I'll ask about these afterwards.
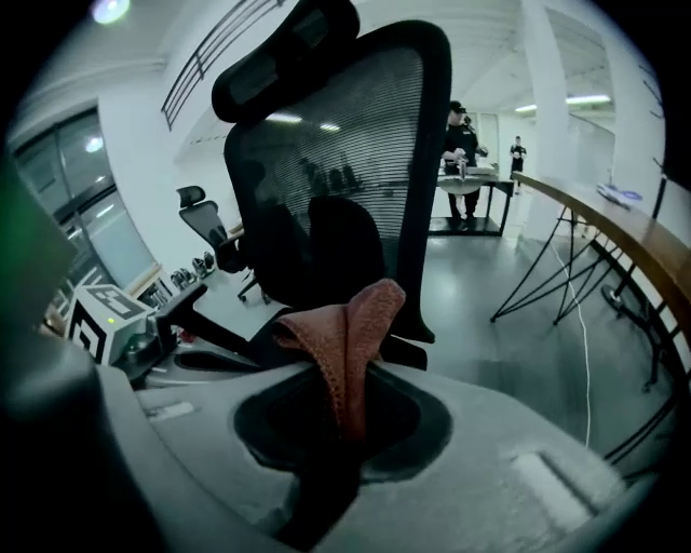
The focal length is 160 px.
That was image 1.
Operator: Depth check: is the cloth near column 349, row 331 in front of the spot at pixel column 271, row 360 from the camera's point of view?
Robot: Yes.
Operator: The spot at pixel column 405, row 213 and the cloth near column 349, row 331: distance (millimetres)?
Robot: Close to 174 mm.
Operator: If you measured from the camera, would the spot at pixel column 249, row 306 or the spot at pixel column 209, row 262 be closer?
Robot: The spot at pixel column 249, row 306 is nearer.
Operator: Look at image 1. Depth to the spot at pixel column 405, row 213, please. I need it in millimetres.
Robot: 200 mm, roughly.
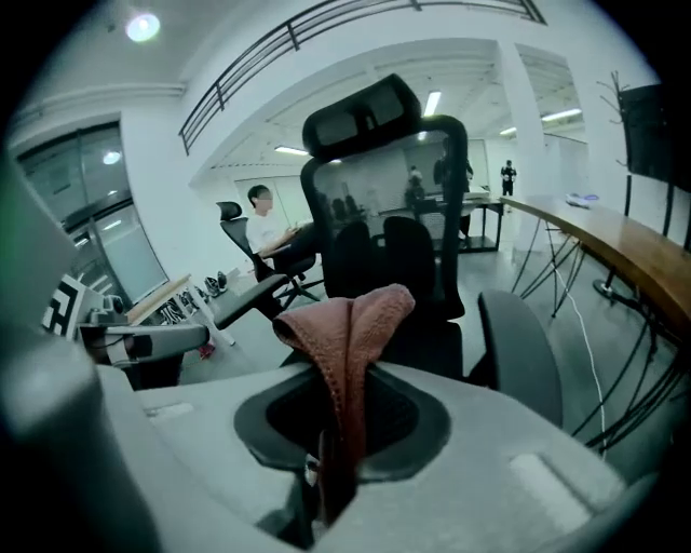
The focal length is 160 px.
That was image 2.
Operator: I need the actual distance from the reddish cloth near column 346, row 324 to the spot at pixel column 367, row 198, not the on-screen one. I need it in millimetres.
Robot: Close to 424 mm.
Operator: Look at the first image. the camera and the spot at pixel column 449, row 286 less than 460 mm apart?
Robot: No.
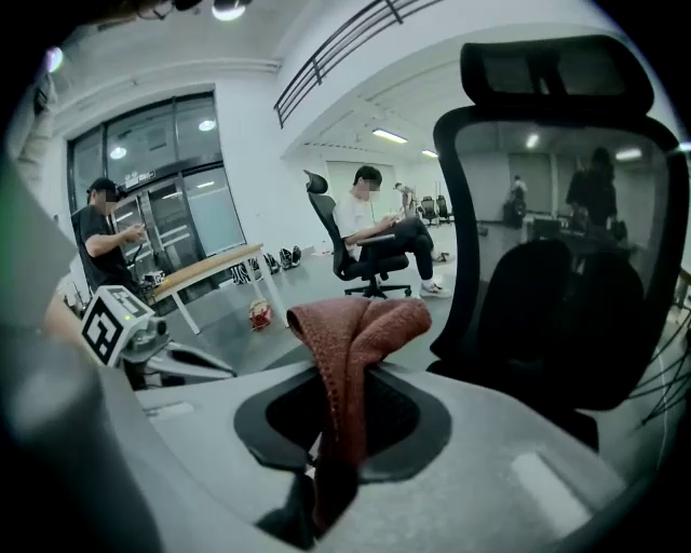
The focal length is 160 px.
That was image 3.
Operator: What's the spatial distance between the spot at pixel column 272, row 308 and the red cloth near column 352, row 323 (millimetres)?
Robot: The distance is about 1846 mm.
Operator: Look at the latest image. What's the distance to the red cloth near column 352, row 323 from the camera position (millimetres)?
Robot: Roughly 98 mm from the viewpoint.
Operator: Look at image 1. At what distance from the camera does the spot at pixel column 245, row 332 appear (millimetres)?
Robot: 1129 mm from the camera.
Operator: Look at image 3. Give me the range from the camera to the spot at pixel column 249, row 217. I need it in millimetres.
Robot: It's about 2834 mm away.
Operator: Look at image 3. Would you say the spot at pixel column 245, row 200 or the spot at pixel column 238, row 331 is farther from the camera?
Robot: That's the spot at pixel column 245, row 200.
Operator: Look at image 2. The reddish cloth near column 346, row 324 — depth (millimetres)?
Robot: Roughly 98 mm from the viewpoint.
